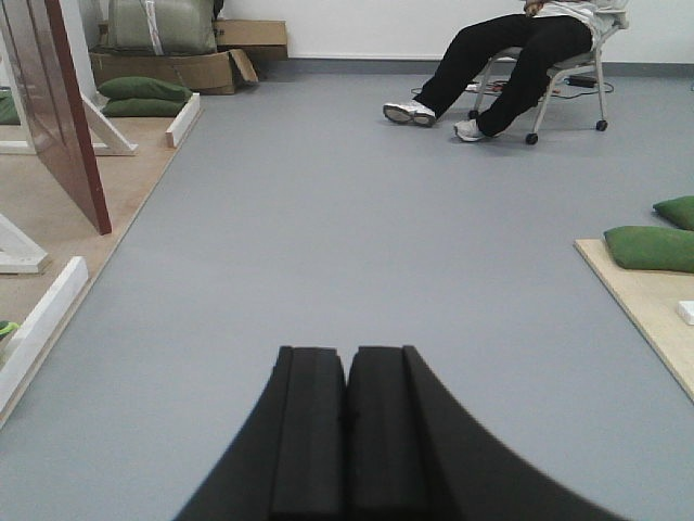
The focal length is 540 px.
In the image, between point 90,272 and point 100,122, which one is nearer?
point 90,272

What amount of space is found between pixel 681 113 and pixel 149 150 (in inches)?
121.34

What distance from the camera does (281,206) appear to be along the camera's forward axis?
84.39 inches

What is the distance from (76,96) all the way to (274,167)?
3.158 feet

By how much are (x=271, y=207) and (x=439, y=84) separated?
1.383 metres

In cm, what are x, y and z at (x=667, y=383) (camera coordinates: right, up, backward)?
(81.0, -35.7, -136.2)

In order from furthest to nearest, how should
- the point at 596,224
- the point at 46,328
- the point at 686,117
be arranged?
the point at 686,117
the point at 596,224
the point at 46,328

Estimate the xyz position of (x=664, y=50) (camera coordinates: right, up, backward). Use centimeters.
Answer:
(231.9, 140.2, -393.9)

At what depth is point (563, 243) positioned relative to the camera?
1937 millimetres

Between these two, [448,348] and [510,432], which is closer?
[510,432]

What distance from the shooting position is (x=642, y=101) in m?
3.475

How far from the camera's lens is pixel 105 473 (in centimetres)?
110.7

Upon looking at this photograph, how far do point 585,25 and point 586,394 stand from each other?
1963 millimetres

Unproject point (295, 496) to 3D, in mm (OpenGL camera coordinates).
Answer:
(-9, -43, -91)

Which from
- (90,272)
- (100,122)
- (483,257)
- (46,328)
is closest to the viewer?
(46,328)

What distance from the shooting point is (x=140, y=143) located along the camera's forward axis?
8.635 ft

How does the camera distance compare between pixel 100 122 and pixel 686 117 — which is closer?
pixel 100 122

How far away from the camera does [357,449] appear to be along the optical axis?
0.106 m

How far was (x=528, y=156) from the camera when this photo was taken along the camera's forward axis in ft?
8.679

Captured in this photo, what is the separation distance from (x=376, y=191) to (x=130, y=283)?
1.060 metres

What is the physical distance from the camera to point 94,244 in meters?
1.840

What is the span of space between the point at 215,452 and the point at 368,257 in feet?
2.831

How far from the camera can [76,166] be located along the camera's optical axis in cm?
186.1
